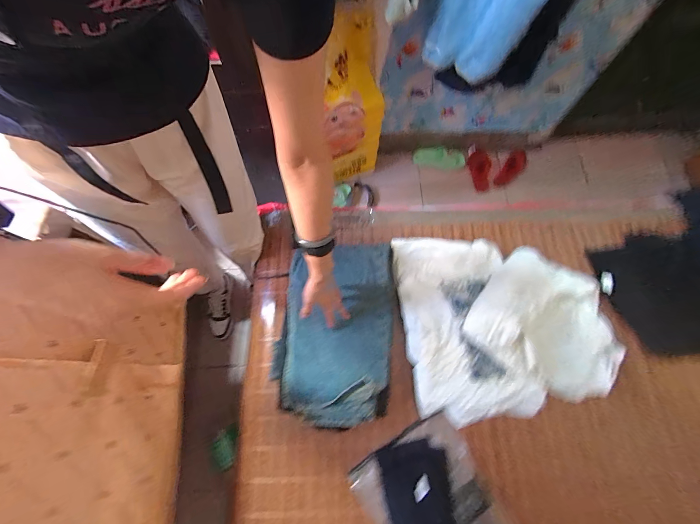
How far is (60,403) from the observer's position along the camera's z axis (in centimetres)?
41.0

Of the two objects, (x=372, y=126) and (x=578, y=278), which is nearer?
(x=578, y=278)

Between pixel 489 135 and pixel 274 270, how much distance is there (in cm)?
122.1

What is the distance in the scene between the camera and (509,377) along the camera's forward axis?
678 mm

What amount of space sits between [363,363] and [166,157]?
0.55 m

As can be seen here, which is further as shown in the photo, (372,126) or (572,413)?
(372,126)

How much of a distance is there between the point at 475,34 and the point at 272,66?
795 millimetres

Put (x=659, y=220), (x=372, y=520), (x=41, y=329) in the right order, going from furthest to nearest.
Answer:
1. (x=659, y=220)
2. (x=372, y=520)
3. (x=41, y=329)

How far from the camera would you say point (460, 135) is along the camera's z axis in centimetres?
134.6

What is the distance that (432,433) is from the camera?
677 millimetres

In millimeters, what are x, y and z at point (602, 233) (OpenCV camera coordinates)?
(763, -87, 896)

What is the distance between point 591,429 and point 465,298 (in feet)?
1.35

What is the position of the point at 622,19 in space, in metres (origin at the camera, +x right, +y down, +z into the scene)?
(0.895, -0.798, 0.972)

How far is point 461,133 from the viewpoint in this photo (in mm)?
1338

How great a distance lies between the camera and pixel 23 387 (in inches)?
14.73

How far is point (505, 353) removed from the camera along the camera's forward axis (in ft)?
2.22

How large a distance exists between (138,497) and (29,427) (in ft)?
0.68

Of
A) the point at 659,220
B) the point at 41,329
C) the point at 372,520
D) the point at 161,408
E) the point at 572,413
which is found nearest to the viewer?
the point at 41,329

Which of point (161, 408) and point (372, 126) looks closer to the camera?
point (161, 408)

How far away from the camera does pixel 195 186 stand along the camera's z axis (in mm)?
548

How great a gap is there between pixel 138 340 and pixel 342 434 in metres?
0.48

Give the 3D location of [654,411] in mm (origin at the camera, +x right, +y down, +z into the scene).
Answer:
(712, 351, 691)

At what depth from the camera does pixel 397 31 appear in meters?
0.92
